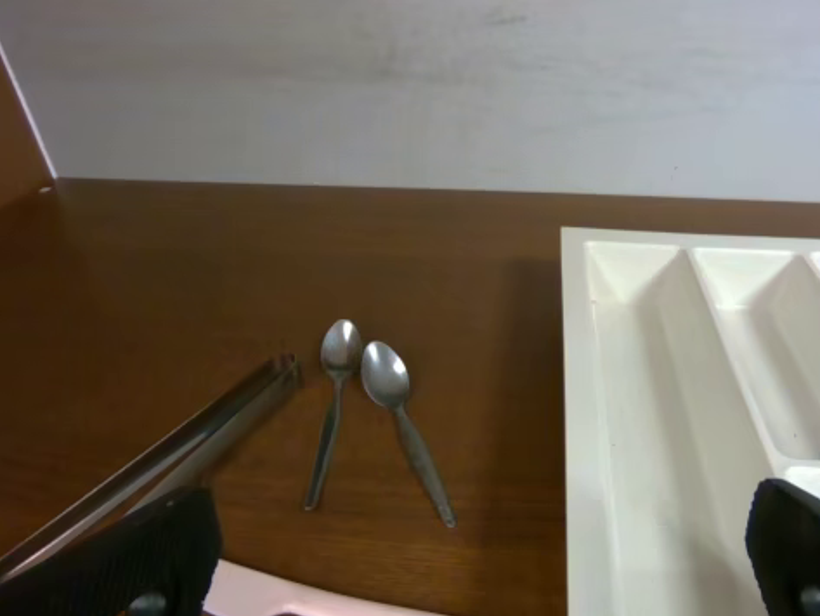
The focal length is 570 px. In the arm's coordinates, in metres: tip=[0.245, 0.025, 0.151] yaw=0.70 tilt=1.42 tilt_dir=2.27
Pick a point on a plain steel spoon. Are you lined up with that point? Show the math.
Plain steel spoon: pixel (383, 365)
Spot straight below the gripper: below the image
Error right in the image ≈ -0.062 m
Error up in the image ≈ 0.209 m
Image right, in the arm's axes = (cos(yaw), sin(yaw)) = (cos(0.70), sin(0.70)) = (0.765, 0.644)
Image up, in the arm's axes = (-sin(yaw), cos(yaw)) = (-0.644, 0.765)
Move = error right × image right + error up × image up = -0.062 × (0.765, 0.644) + 0.209 × (-0.644, 0.765) = (-0.182, 0.120) m
Goal = tip + move = (0.245, 0.025) + (-0.182, 0.120) = (0.063, 0.145) m
Distance to move = √((-0.182)² + 0.120²) = 0.218 m
Lined up (within 0.02 m)? 0.218 ≥ 0.02, so no
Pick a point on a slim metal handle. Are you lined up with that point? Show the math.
Slim metal handle: pixel (413, 445)
Spot straight below the gripper: below the image
Error right in the image ≈ -0.040 m
Error up in the image ≈ 0.163 m
Image right, in the arm's axes = (cos(yaw), sin(yaw)) = (cos(0.70), sin(0.70)) = (0.765, 0.644)
Image up, in the arm's axes = (-sin(yaw), cos(yaw)) = (-0.644, 0.765)
Move = error right × image right + error up × image up = -0.040 × (0.765, 0.644) + 0.163 × (-0.644, 0.765) = (-0.136, 0.099) m
Goal = tip + move = (0.245, 0.025) + (-0.136, 0.099) = (0.109, 0.124) m
Distance to move = √((-0.136)² + 0.099²) = 0.168 m
Lined up (within 0.02 m)? 0.168 ≥ 0.02, so no
